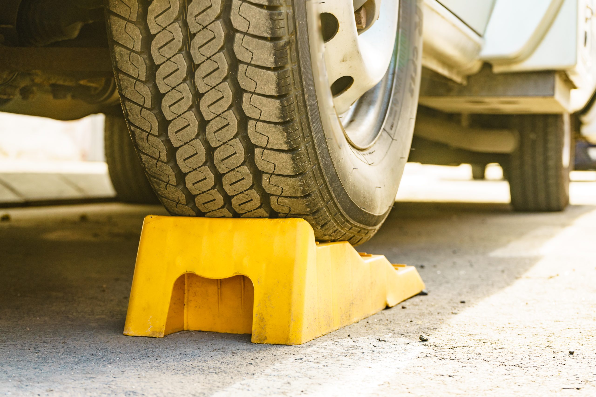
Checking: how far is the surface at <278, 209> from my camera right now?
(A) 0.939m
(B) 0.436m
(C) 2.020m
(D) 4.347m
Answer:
C
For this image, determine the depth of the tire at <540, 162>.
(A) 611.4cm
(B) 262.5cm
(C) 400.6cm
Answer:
C
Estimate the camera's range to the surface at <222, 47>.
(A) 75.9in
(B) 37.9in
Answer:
A
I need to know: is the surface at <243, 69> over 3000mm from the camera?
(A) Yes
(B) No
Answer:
B
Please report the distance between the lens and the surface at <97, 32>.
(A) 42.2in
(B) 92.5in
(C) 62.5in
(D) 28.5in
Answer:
B
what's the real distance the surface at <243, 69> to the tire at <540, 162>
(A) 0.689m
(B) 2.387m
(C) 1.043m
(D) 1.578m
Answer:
B
